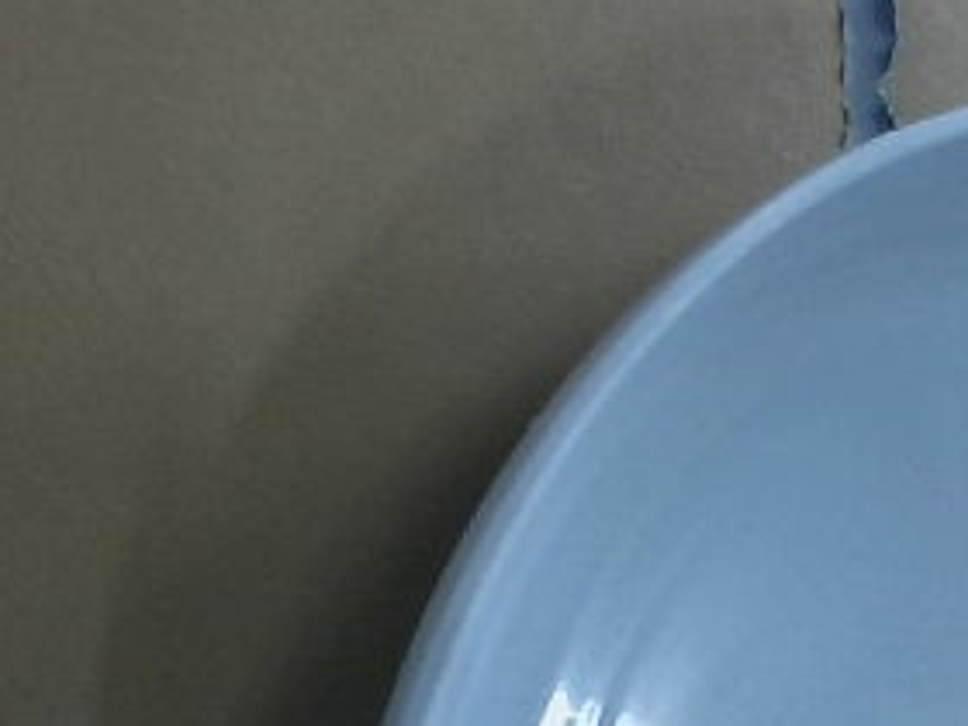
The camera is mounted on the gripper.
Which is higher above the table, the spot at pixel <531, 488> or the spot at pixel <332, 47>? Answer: the spot at pixel <531, 488>
